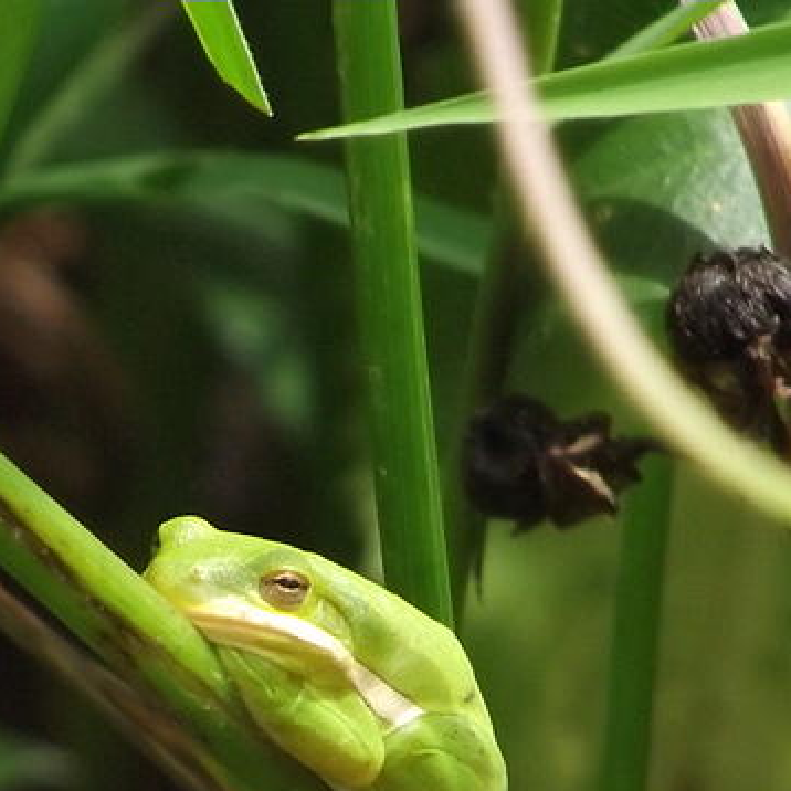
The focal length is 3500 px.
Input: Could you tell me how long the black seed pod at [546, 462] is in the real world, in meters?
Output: About 0.015 m.
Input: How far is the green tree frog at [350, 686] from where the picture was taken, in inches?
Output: About 11.9 in.
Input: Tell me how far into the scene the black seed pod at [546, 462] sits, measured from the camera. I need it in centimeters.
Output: About 30.4 cm.
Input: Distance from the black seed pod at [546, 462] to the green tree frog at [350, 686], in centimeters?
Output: About 2.6 cm.
